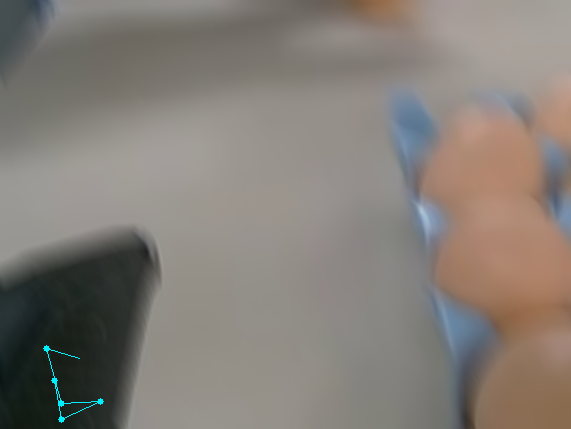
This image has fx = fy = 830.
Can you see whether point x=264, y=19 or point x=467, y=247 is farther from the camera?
Point x=264, y=19.

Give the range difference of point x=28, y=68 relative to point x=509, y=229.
0.187 m.

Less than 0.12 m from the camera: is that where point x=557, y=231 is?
No.

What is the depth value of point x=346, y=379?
0.254 m.

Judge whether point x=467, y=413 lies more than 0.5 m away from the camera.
No.

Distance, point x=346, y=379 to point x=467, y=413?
0.057 m.

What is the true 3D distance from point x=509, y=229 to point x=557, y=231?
0.018 m.

